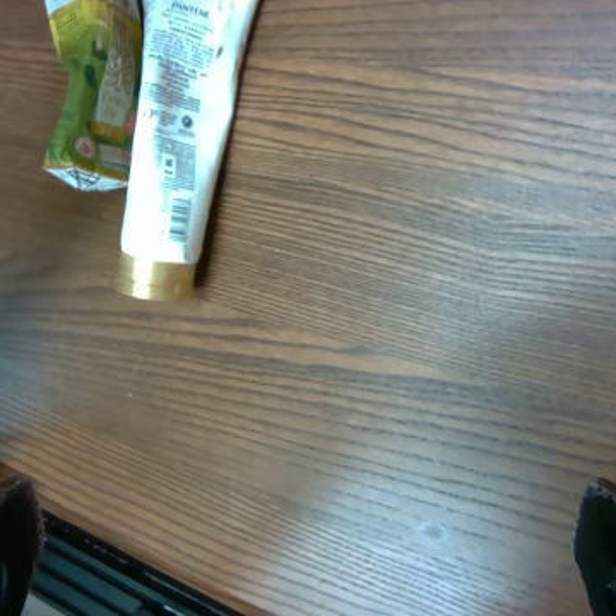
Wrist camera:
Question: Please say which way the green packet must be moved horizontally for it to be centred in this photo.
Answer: right

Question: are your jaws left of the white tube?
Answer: no

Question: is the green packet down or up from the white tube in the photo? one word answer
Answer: down

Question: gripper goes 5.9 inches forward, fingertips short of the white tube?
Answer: yes

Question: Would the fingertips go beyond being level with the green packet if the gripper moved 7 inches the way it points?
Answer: no

